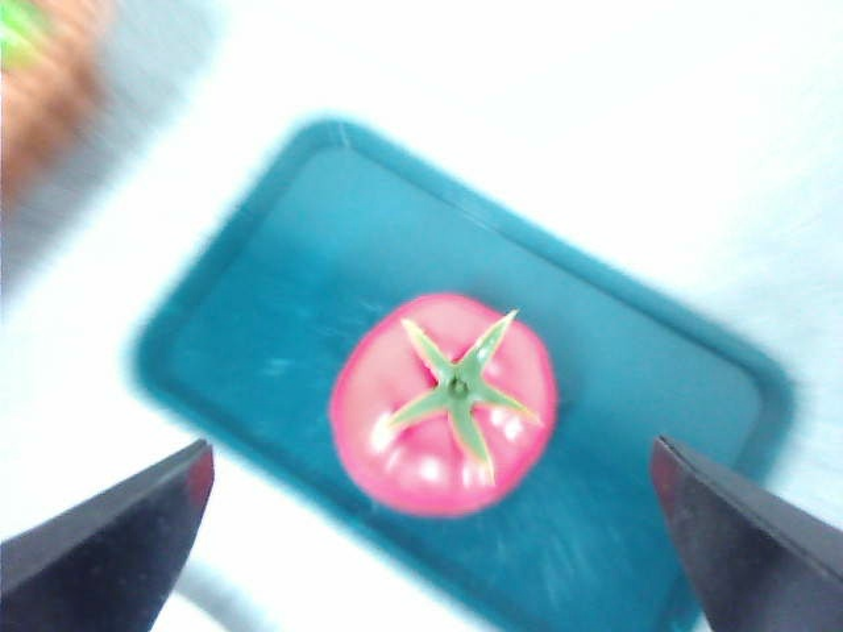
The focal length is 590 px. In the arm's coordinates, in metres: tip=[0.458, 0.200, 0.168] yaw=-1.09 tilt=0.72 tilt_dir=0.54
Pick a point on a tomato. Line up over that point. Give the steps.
Tomato: at (444, 404)
Spot straight below the gripper: (445, 483)
Offset right in the picture ~ 0.000 m
Offset up in the picture ~ 0.025 m
Picture right, in the arm's axes = (cos(yaw), sin(yaw)) = (cos(-1.09), sin(-1.09)) = (0.462, -0.887)
Picture up, in the arm's axes = (-sin(yaw), cos(yaw)) = (0.887, 0.462)
Move = offset right * picture right + offset up * picture up = 0.000 * (0.462, -0.887) + 0.025 * (0.887, 0.462) = (0.022, 0.012) m
Target = tip + move = (0.458, 0.200) + (0.022, 0.012) = (0.480, 0.212) m
Length of the move = sqrt(0.022**2 + 0.012**2) = 0.025 m
Lined up before the move (within 0.02 m)? 0.025 >= 0.02, so no
